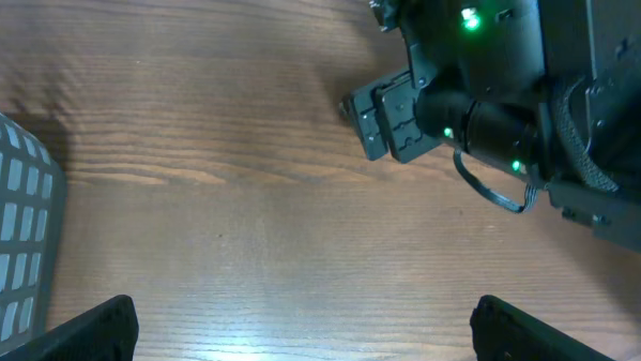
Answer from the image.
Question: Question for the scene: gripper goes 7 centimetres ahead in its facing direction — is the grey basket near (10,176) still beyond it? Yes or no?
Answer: yes

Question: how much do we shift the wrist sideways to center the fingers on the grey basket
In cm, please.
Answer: left: 21.1 centimetres

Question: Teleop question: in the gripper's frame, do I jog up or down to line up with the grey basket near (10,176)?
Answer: down

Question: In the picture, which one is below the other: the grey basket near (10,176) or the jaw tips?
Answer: the jaw tips

